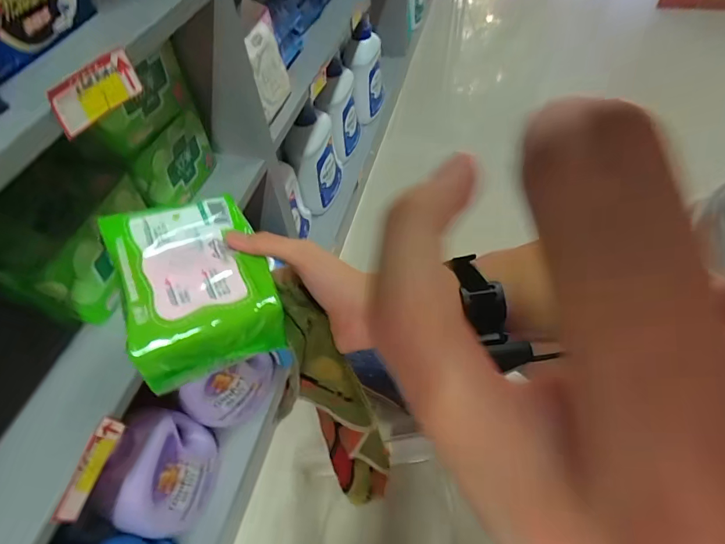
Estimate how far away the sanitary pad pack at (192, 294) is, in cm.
33.3
